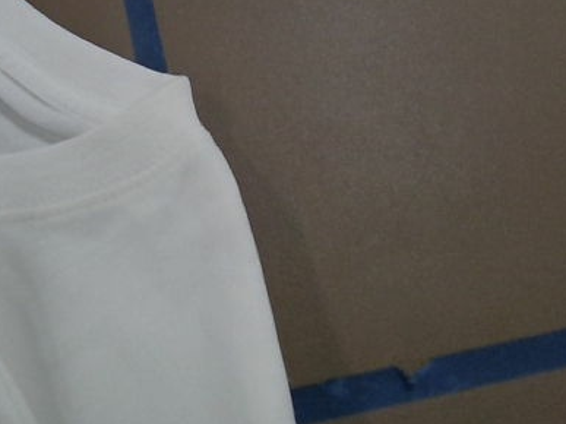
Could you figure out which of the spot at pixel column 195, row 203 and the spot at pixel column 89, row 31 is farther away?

The spot at pixel column 89, row 31 sits farther back.

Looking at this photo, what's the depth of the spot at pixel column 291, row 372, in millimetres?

I'd estimate 186 mm.

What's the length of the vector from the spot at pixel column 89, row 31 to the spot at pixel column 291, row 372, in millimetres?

135 mm or so.

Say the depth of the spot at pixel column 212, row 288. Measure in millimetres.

The spot at pixel column 212, row 288 sits about 185 mm away.

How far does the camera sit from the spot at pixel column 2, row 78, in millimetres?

214 mm or so.

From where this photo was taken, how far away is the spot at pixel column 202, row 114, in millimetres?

218 mm from the camera.

